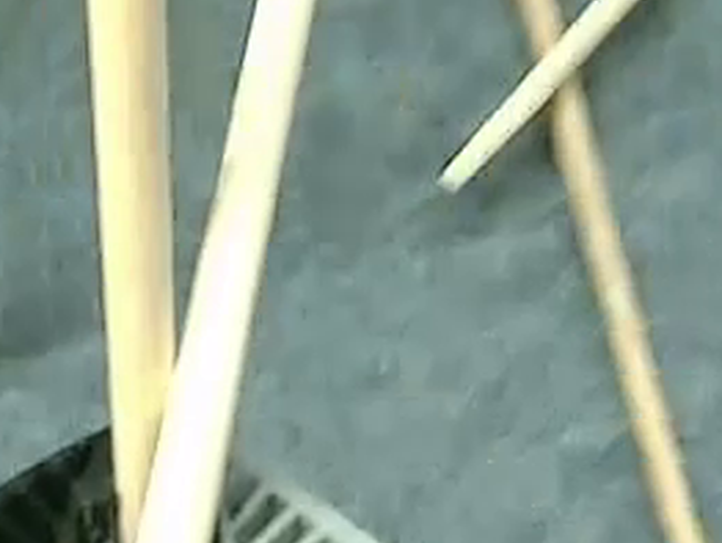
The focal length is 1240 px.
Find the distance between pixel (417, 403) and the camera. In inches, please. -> 9.1 inches.
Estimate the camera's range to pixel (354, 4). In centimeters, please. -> 22.5 centimeters.
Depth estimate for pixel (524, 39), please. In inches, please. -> 8.7 inches.
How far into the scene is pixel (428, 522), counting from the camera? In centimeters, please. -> 23.2 centimeters.
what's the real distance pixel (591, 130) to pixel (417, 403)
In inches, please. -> 2.2 inches.
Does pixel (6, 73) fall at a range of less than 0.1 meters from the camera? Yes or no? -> No.
